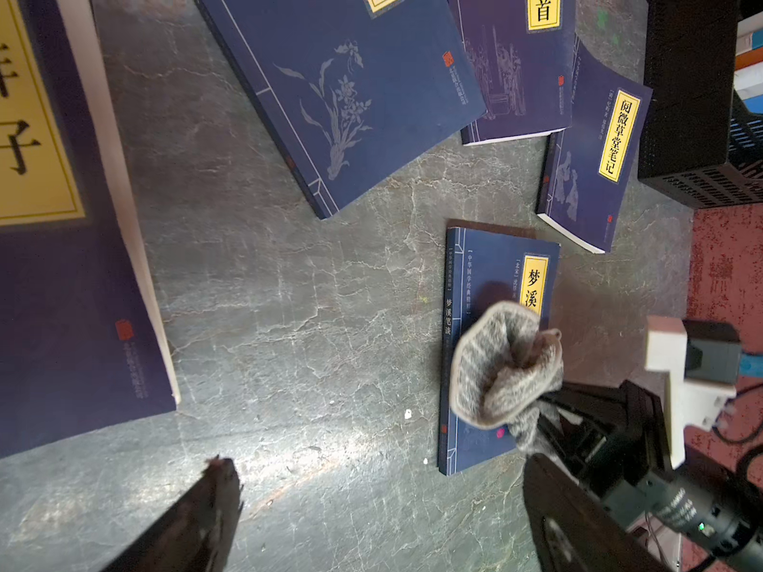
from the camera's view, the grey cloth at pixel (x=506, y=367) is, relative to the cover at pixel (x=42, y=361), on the right.
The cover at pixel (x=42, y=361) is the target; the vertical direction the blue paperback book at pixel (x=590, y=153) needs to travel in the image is down.
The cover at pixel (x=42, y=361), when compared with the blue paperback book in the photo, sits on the left.
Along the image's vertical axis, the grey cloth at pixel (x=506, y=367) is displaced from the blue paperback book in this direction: down.
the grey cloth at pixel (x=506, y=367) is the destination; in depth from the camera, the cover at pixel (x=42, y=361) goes farther
